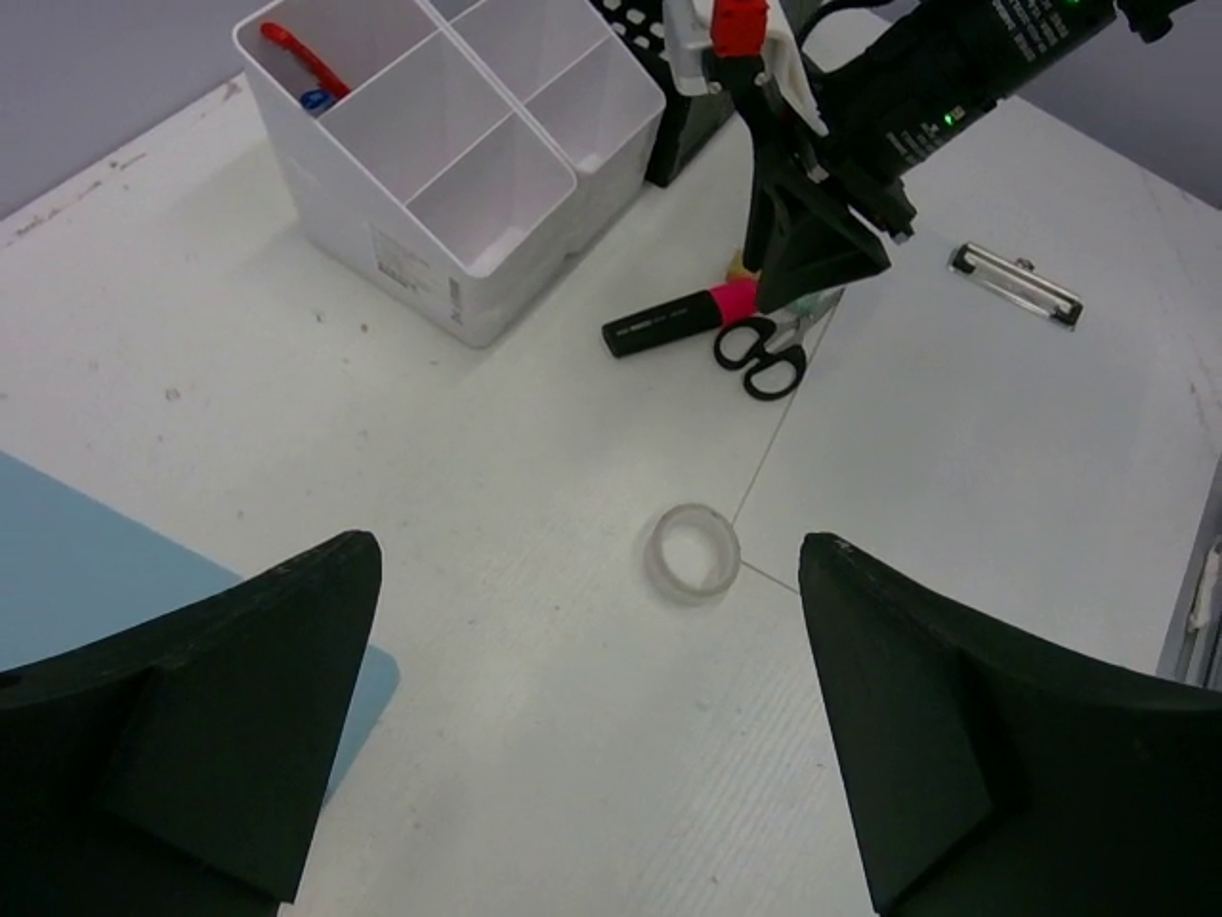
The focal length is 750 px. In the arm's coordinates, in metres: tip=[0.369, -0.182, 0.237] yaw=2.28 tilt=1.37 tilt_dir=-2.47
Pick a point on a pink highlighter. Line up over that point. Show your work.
Pink highlighter: at (707, 310)
Spot straight below the gripper: (538, 730)
Offset right in the image ≈ 0.093 m
Offset up in the image ≈ 0.247 m
Image right, in the arm's axes = (cos(yaw), sin(yaw)) = (cos(2.28), sin(2.28)) = (-0.651, 0.759)
Image up, in the arm's axes = (-sin(yaw), cos(yaw)) = (-0.759, -0.651)
Move = offset right × image right + offset up × image up = 0.093 × (-0.651, 0.759) + 0.247 × (-0.759, -0.651) = (-0.248, -0.090) m
New position = tip + move = (0.369, -0.182) + (-0.248, -0.090) = (0.121, -0.272) m
Distance to move = √((-0.248)² + (-0.090)²) = 0.264 m
Already lined up (within 0.02 m)? 0.264 ≥ 0.02, so no
